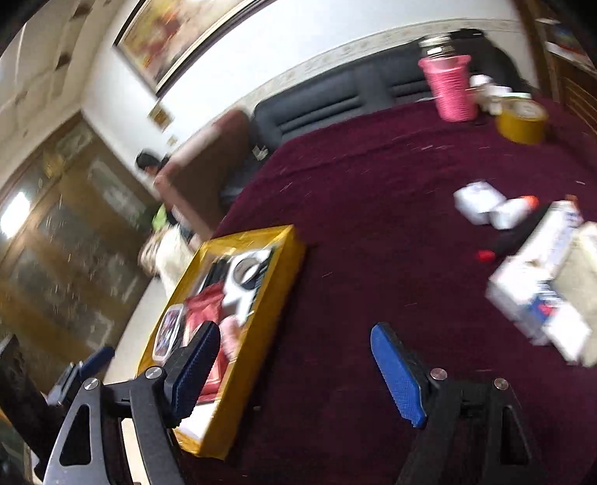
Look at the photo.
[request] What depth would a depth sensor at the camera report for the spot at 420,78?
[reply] 985 mm.
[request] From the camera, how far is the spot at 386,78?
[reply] 1072 mm.
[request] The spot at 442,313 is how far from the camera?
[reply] 190 mm.
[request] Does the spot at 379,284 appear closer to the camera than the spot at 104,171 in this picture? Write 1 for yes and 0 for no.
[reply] 1
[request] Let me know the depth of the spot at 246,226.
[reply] 497 mm.
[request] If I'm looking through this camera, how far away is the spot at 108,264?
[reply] 2294 mm.
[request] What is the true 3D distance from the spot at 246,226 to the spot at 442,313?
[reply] 405 mm.
